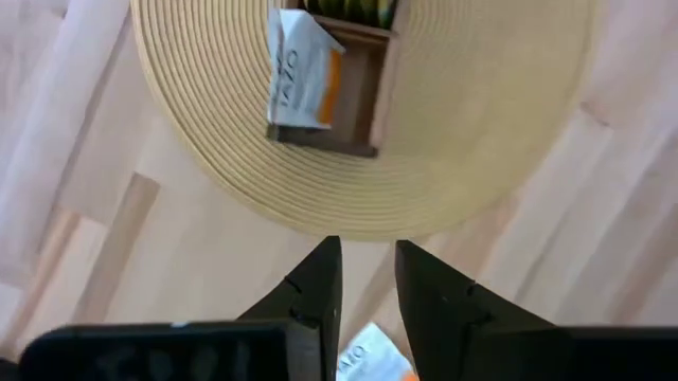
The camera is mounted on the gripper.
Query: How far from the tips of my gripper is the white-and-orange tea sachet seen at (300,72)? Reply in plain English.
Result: The white-and-orange tea sachet seen at (300,72) is located 146 millimetres from the end effector's fingertips.
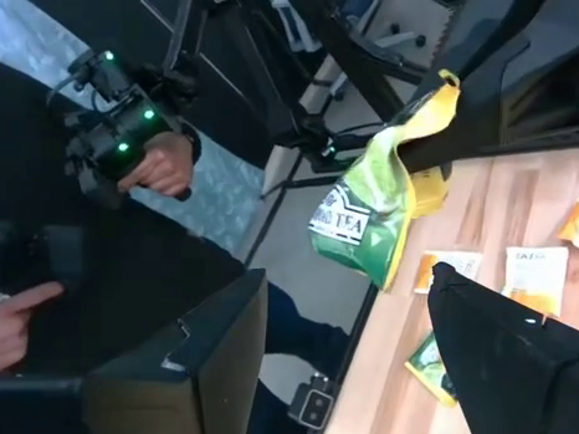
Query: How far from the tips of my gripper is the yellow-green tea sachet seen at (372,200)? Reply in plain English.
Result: The yellow-green tea sachet seen at (372,200) is located 26 millimetres from the end effector's fingertips.
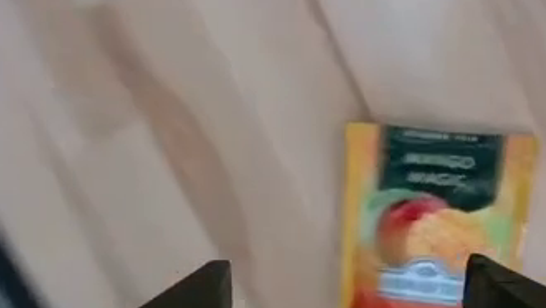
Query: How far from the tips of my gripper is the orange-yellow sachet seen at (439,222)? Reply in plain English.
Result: The orange-yellow sachet seen at (439,222) is located 97 millimetres from the end effector's fingertips.
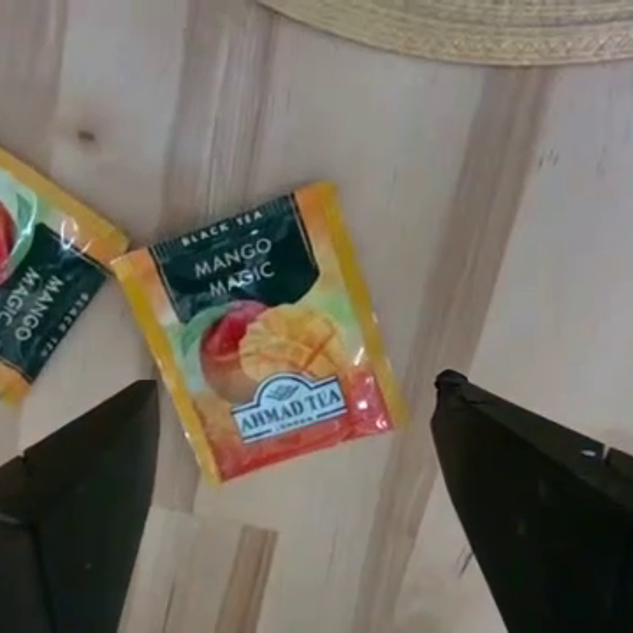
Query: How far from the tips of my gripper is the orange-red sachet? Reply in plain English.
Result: The orange-red sachet is located 59 millimetres from the end effector's fingertips.
